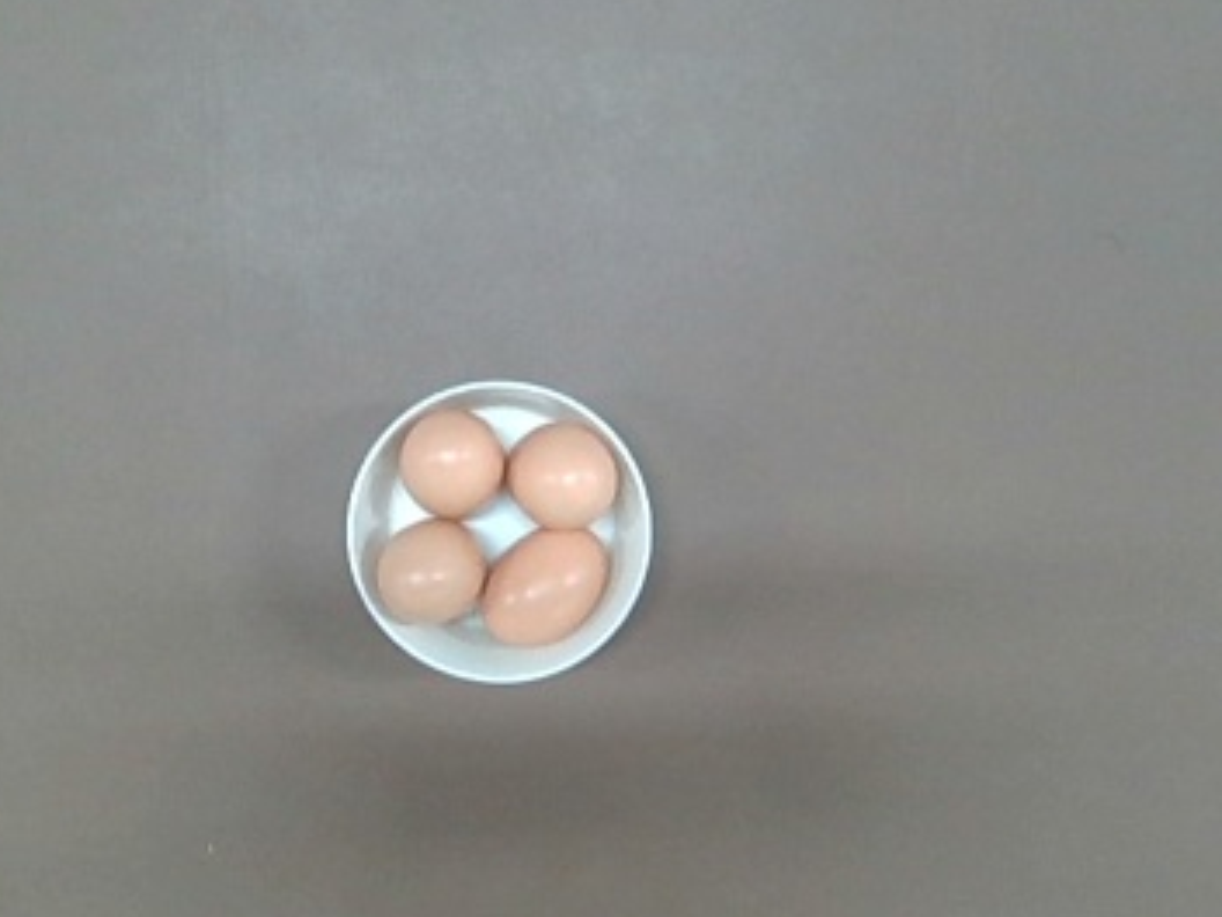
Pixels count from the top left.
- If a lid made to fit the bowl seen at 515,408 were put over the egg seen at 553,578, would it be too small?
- no
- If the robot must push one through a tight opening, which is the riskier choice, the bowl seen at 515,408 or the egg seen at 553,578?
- the bowl
